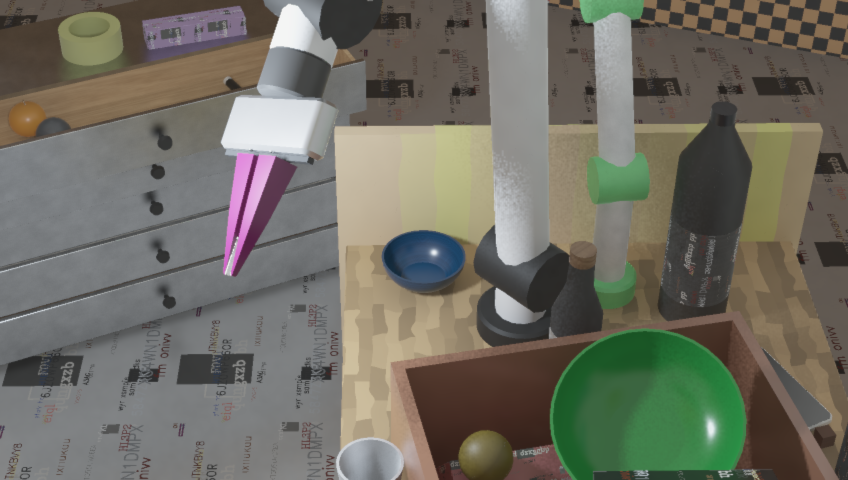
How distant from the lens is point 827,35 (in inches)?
152.38

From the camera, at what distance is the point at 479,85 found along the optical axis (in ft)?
12.374

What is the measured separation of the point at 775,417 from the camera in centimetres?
152.4

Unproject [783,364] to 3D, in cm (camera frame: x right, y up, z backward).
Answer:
(44.9, -15.5, -179.7)

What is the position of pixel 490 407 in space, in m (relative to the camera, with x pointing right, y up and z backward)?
(0.074, -0.187, -1.607)

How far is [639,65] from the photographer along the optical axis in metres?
3.855

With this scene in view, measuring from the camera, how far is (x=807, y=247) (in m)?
3.253

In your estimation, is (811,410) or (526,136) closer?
(526,136)

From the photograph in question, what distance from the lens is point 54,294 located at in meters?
2.875

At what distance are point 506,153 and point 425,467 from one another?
0.390 m

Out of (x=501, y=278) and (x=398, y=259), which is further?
(x=398, y=259)

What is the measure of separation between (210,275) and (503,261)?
4.554 ft

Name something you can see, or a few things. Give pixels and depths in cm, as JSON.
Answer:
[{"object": "cube", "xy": [824, 436], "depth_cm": 167.7}]

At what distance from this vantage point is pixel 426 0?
13.521ft

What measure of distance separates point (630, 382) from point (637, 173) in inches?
12.86

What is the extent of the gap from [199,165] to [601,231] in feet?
3.858

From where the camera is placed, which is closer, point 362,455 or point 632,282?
point 362,455

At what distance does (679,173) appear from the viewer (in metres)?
1.734
